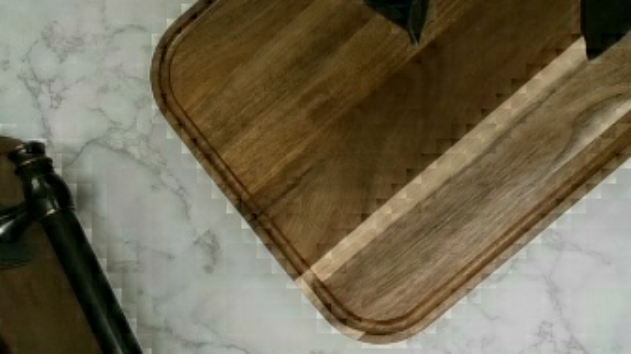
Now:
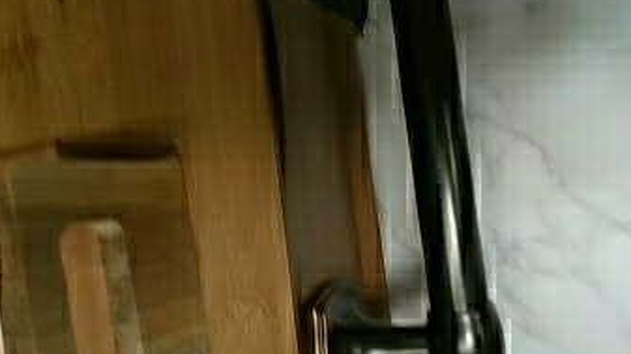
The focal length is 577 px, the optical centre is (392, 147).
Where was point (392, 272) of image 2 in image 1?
out of view
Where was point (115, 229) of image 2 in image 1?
out of view
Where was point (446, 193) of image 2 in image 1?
out of view
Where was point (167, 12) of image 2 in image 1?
out of view
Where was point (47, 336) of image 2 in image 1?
out of view
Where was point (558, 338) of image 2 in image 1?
out of view
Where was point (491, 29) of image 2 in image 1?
[191, 289]
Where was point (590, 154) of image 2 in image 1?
[271, 342]
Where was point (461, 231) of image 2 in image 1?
out of view
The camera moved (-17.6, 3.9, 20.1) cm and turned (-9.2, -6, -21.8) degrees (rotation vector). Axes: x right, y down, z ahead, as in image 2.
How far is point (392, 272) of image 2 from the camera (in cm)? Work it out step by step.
Match in image 1: out of view, so can't triangulate
Depth ≈ 29.1 cm
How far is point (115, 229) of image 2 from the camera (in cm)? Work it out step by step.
Match in image 1: out of view, so can't triangulate
Depth ≈ 14.2 cm
